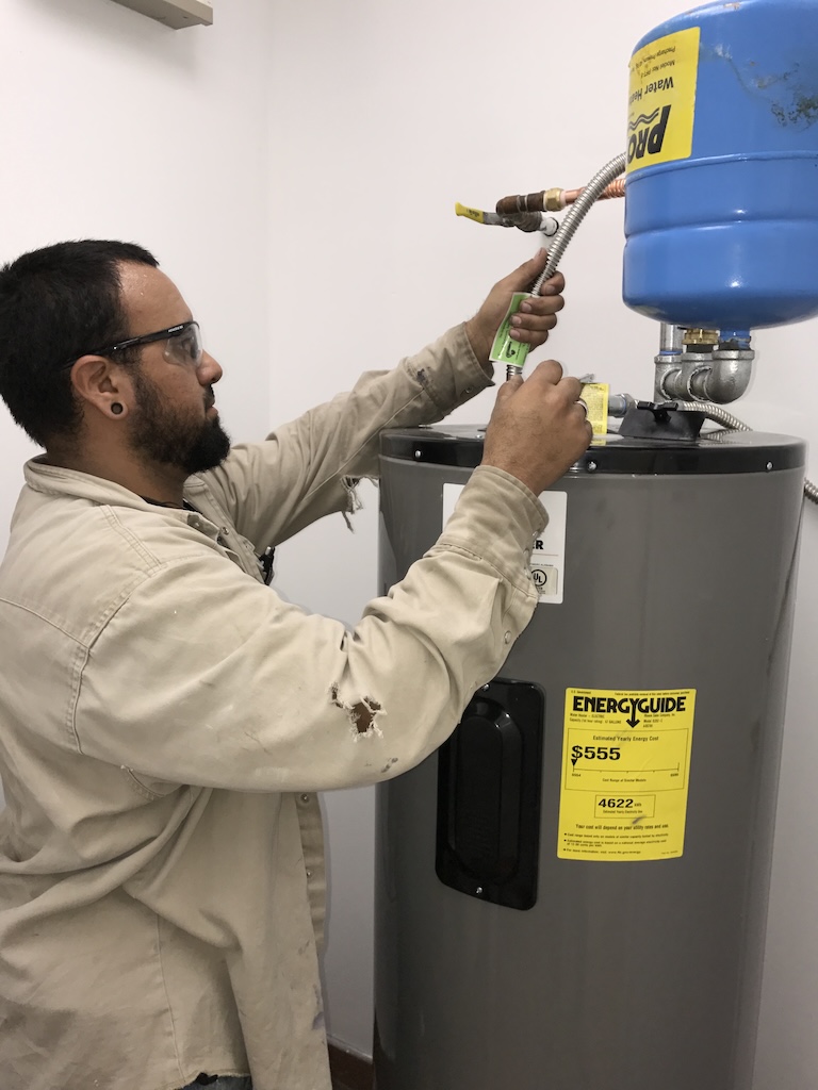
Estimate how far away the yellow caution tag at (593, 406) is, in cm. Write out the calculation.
Endpoints: (595, 383), (593, 436)
Actual size ~ 5.3 cm
Apparent size = sqrt((595 - 593)**2 + (436 - 383)**2) = 53 px
Focal length ~ 870 px
Distance = focal length * actual size / apparent size = 870 * 5.3 / 53 = 87.0 cm
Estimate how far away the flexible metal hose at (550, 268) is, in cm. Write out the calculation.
Endpoints: (622, 153), (506, 380)
Actual size ~ 25.7 cm
Apparent size = sqrt((622 - 506)**2 + (380 - 153)**2) = 255 px
Distance = focal length * actual size / apparent size = 870 * 25.7 / 255 = 87.7 cm
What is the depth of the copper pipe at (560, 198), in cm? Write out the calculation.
Endpoints: (495, 210), (625, 189)
Actual size ~ 15.4 cm
Apparent size = sqrt((625 - 495)**2 + (210 - 189)**2) = 132 px
Distance = focal length * actual size / apparent size = 870 * 15.4 / 132 = 101.5 cm
